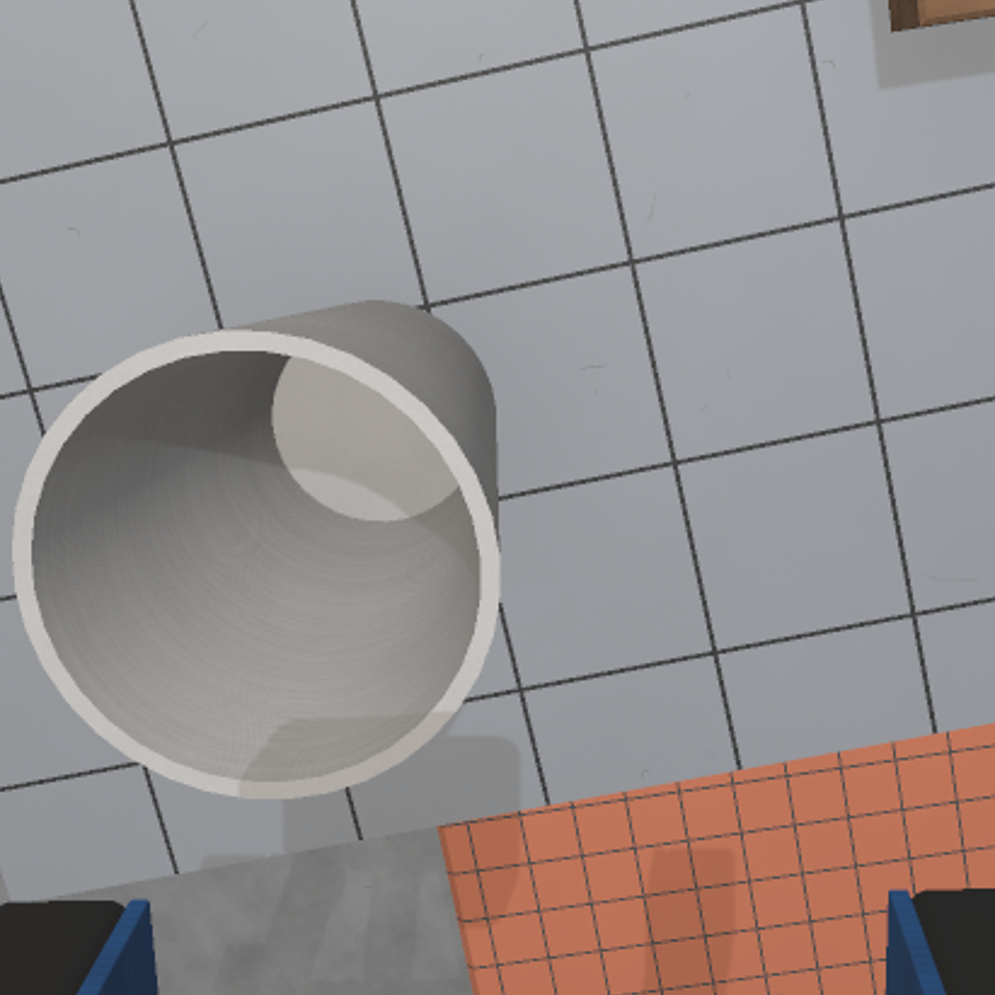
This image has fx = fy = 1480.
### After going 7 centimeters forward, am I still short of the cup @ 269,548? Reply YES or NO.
YES.

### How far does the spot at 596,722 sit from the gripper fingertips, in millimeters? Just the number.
202

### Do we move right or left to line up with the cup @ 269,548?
left

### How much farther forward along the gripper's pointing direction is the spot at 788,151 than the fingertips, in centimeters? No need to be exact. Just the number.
19

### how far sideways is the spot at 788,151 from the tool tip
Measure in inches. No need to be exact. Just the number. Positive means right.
2

